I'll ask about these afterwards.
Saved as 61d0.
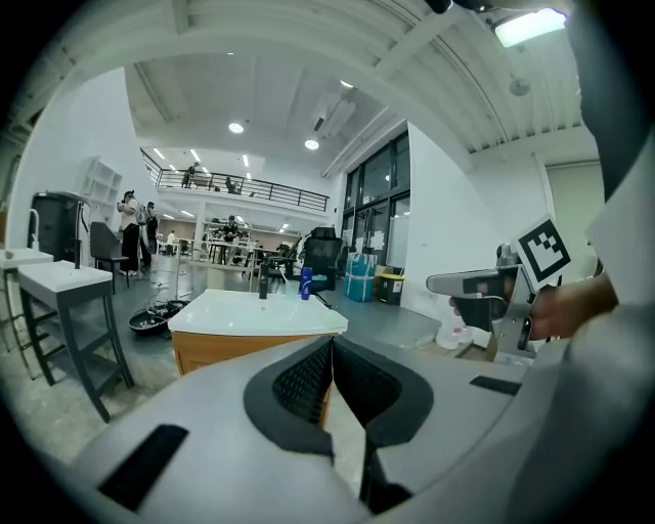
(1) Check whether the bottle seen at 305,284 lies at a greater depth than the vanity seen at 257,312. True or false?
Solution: True
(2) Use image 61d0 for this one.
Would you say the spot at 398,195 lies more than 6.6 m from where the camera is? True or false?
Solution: False
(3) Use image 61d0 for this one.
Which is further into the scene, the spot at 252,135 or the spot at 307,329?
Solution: The spot at 252,135
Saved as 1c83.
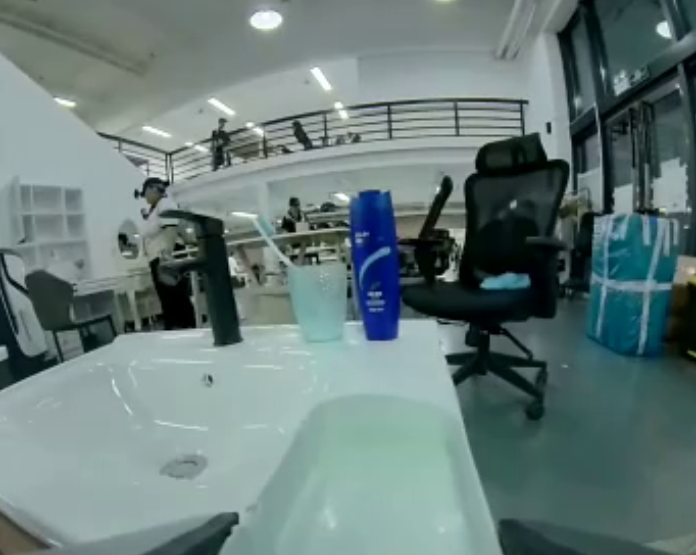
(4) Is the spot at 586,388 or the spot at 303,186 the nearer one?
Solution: The spot at 586,388
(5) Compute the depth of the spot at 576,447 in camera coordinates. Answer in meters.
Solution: Approx. 0.73 m
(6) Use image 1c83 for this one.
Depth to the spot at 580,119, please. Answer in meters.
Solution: Approx. 3.73 m
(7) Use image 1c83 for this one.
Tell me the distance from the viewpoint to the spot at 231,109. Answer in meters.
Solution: Approx. 6.25 m
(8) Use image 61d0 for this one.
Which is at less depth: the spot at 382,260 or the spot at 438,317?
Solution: The spot at 438,317
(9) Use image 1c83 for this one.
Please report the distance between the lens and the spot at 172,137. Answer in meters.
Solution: Approx. 6.22 m
